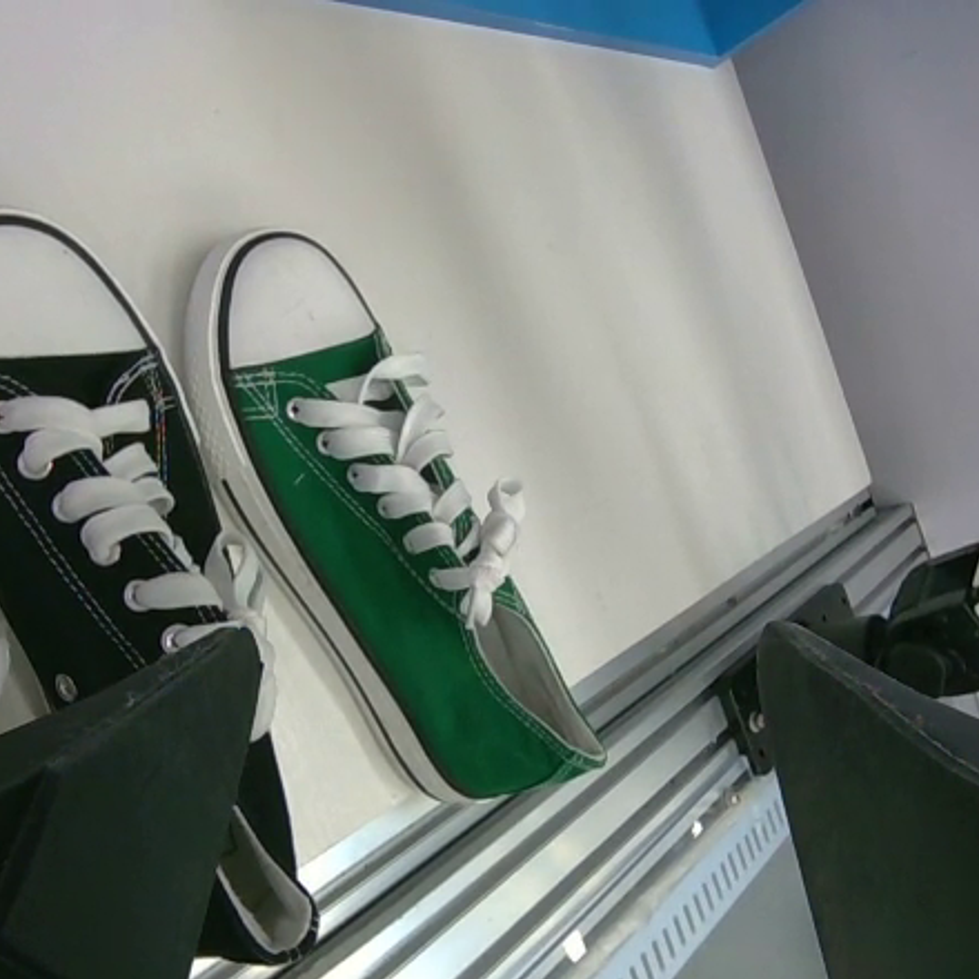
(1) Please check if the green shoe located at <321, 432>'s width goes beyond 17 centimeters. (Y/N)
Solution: N.
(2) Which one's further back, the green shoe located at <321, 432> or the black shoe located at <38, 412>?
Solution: Farther: the green shoe
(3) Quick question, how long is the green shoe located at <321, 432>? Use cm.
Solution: Approximately 25.0 centimeters.
